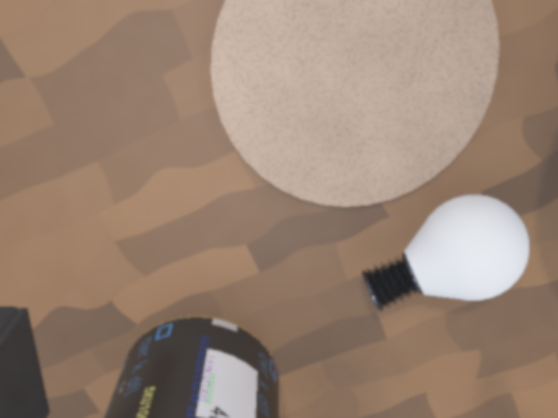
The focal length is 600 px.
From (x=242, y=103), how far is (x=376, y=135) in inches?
1.85

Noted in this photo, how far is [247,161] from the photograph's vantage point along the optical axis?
213mm

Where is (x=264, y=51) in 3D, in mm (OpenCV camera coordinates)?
(-5, -51, 199)

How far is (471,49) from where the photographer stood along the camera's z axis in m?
0.20

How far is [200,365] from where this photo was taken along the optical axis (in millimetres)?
207

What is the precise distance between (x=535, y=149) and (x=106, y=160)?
0.15 metres

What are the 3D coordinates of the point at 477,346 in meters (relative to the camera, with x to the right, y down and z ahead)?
(0.083, 0.058, 0.248)

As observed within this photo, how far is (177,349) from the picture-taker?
0.21 meters

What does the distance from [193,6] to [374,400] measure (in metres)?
0.17

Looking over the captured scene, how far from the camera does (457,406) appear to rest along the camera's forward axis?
0.26 metres

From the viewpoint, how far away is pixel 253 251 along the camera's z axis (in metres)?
0.23

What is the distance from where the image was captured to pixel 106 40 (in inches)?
7.95

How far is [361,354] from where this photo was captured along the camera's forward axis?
249 mm
